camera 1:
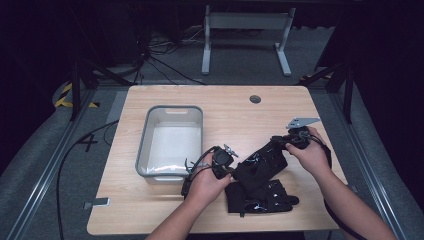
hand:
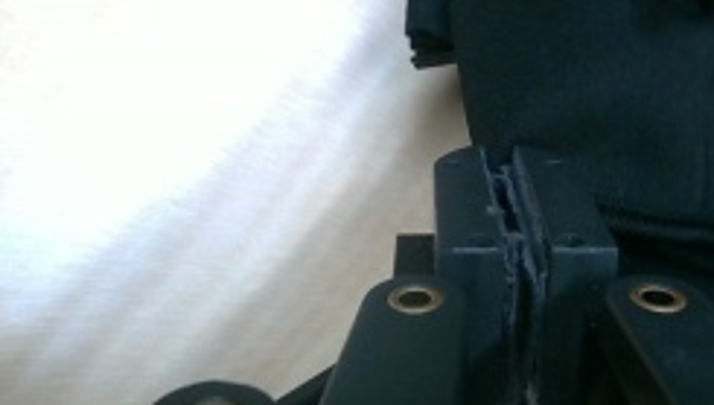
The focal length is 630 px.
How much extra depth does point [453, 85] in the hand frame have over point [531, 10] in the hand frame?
around 0.035m
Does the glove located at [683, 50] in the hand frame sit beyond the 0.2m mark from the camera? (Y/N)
N
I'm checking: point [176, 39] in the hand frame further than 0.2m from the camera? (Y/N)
N
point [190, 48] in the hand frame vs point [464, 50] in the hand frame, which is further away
point [190, 48] in the hand frame
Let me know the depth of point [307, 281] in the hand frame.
around 0.135m
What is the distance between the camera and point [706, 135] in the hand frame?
around 0.116m
